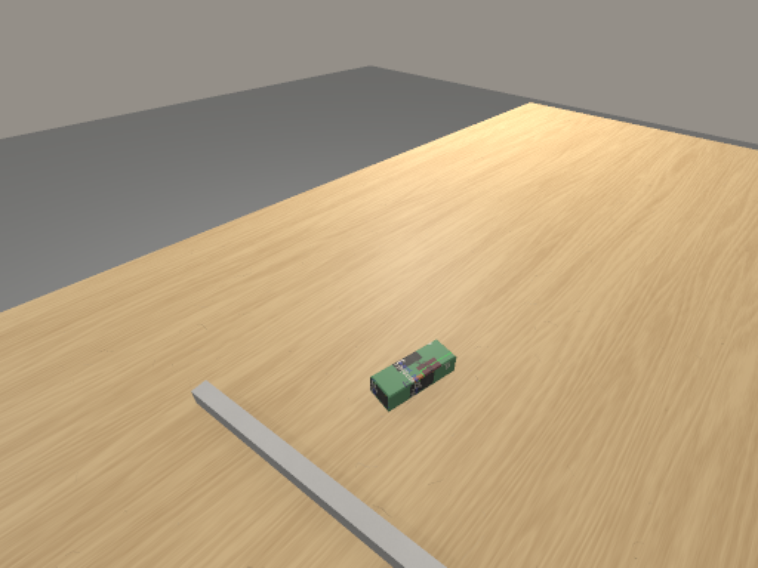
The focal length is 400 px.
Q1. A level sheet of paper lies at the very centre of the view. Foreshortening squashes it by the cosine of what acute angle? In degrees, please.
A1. 51

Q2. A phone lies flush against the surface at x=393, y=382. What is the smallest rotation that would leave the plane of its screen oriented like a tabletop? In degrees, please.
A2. 1

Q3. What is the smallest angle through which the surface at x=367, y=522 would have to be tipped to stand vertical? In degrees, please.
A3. 89

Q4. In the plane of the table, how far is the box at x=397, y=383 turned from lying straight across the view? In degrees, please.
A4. 36

